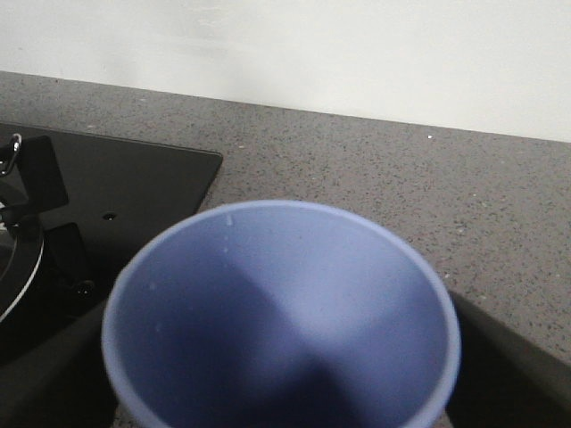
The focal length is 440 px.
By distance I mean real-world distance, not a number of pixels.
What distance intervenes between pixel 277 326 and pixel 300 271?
1.9 cm

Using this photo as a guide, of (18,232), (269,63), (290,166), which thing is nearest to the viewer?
(18,232)

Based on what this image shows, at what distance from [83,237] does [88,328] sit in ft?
0.660

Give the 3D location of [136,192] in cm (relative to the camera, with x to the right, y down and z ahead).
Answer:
(-10.9, -0.9, 31.2)

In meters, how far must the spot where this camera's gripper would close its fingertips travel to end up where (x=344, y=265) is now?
0.021

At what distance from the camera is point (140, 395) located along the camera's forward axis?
7.8cm

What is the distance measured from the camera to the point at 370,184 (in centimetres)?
34.5

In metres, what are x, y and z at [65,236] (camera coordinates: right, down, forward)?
(-0.138, 0.020, 0.273)

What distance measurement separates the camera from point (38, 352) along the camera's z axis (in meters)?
0.083

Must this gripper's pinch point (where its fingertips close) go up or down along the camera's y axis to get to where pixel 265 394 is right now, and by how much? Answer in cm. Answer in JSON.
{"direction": "down", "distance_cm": 2.5}

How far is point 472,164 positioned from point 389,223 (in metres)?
0.117

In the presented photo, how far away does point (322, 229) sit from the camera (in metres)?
0.119

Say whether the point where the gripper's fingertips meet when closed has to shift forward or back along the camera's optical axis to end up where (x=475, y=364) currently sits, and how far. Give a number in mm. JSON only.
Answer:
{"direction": "back", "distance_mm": 25}

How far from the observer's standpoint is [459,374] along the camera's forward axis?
9.7 centimetres

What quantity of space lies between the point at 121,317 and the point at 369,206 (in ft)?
0.826

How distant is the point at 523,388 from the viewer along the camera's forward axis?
0.076m

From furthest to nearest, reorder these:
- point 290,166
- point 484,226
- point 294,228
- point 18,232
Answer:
point 290,166 > point 484,226 > point 18,232 > point 294,228

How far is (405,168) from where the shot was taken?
365 mm

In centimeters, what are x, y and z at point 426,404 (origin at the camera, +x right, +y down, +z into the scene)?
(2.5, 3.6, 7.9)

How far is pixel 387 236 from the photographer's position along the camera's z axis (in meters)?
0.111

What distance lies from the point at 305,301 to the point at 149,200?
0.210 meters

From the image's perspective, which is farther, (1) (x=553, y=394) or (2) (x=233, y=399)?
(2) (x=233, y=399)

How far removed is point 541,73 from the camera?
1.288 ft

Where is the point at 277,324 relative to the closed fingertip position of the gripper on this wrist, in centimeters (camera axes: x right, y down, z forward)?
(-0.4, 0.3, 1.1)

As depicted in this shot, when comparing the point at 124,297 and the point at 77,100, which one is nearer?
the point at 124,297

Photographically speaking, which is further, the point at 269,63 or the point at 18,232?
the point at 269,63

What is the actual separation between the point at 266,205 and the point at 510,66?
36.3 centimetres
